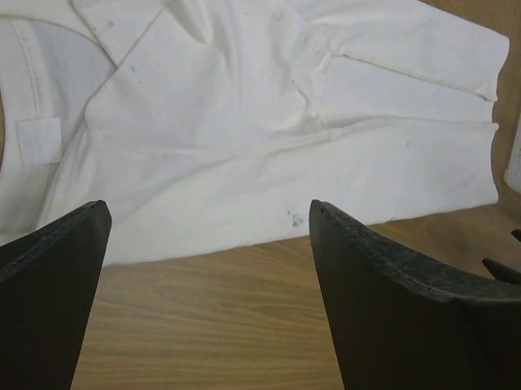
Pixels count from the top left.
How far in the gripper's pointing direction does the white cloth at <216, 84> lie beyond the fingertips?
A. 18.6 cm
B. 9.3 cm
A
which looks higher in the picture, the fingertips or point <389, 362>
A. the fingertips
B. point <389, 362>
A
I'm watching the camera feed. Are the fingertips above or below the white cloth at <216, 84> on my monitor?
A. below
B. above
A
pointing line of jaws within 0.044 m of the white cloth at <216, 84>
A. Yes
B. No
B
